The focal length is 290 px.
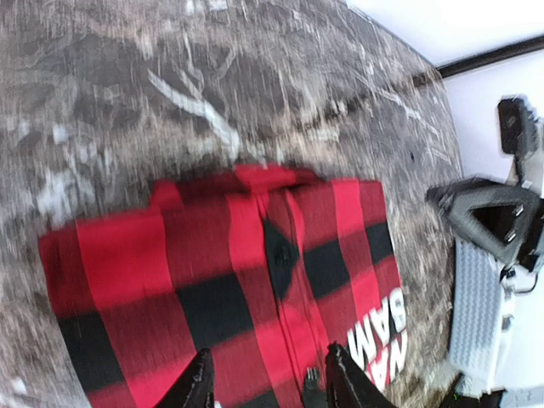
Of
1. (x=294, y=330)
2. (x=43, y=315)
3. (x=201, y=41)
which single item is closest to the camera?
(x=43, y=315)

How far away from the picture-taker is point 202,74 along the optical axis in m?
0.19

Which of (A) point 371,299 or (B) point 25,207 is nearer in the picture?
(B) point 25,207

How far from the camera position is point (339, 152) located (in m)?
0.27

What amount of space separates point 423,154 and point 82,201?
0.44 metres

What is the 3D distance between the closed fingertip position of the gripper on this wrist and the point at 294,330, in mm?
81

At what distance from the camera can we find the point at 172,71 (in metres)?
0.17

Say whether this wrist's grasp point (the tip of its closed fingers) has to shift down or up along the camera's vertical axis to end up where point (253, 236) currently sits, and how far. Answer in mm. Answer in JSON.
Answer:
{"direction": "up", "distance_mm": 36}

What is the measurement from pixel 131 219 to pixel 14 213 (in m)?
0.07

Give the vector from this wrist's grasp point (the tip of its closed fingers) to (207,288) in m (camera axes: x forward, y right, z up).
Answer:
(0.049, -0.031, 0.012)

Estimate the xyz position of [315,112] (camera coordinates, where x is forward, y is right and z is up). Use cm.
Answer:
(25.5, 4.7, 8.5)

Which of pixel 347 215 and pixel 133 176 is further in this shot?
pixel 347 215

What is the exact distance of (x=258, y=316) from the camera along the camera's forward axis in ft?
0.52

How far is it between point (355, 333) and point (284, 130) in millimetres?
169

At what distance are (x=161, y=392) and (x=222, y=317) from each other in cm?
5.0

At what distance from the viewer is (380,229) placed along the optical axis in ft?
0.82

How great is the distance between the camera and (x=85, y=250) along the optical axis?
105 mm

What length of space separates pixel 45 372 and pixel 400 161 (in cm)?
40.9

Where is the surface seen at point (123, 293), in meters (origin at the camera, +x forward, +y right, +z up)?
(0.113, -0.061, -0.039)

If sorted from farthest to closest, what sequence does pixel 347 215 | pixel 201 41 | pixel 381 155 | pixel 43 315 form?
pixel 381 155 > pixel 347 215 > pixel 201 41 > pixel 43 315

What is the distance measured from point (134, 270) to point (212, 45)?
0.554 feet

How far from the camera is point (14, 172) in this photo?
0.12m

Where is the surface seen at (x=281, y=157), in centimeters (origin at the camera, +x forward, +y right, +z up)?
(22.5, 1.3, 3.7)

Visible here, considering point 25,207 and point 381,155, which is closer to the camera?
point 25,207

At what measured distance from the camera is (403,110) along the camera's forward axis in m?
0.37

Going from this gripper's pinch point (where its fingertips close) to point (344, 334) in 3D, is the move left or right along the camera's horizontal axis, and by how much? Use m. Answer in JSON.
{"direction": "right", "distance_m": 0.056}

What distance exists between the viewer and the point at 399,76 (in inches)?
15.19
